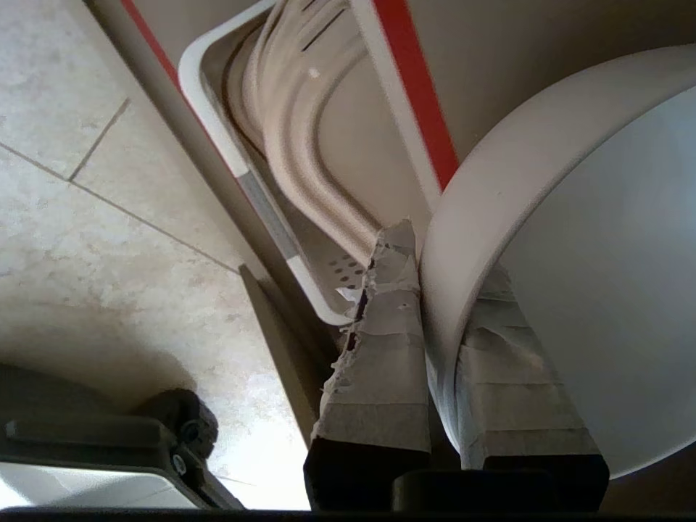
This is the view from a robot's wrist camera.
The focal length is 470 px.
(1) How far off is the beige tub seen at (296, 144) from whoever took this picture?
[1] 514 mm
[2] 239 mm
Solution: [2]
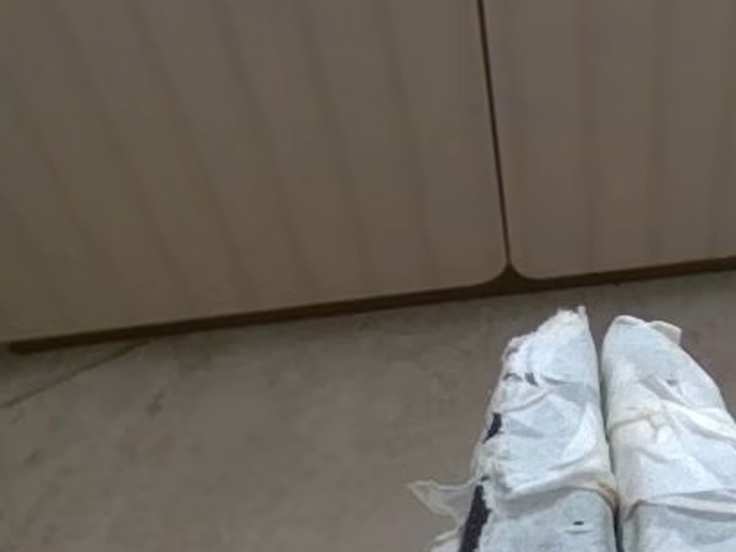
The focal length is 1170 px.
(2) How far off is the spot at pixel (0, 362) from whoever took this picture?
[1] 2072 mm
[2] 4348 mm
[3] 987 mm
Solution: [3]
